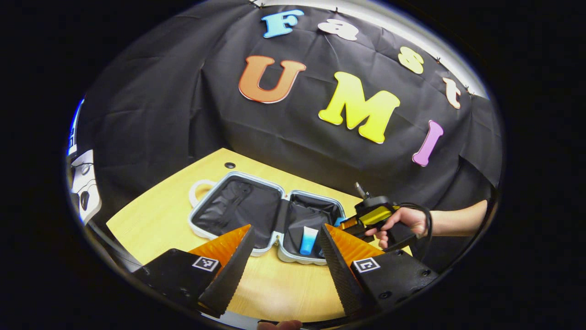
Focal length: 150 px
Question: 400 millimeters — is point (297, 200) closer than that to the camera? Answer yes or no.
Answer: no

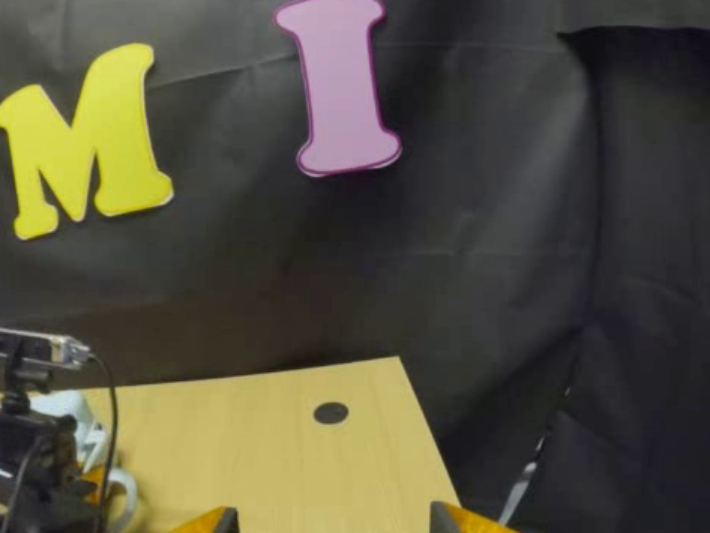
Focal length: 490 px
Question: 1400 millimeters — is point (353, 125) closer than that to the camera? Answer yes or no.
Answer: yes

